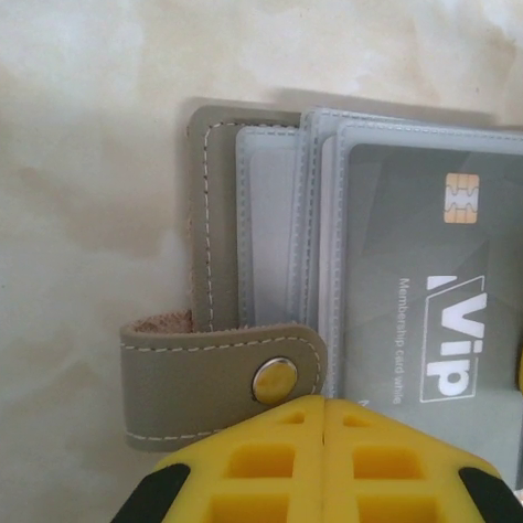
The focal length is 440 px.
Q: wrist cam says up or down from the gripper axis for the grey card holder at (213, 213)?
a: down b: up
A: b
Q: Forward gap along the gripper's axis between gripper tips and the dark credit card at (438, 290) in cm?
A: 1.6 centimetres
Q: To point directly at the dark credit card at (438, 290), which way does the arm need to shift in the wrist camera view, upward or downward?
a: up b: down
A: a
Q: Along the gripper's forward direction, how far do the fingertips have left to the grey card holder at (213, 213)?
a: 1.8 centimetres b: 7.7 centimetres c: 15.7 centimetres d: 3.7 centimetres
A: a
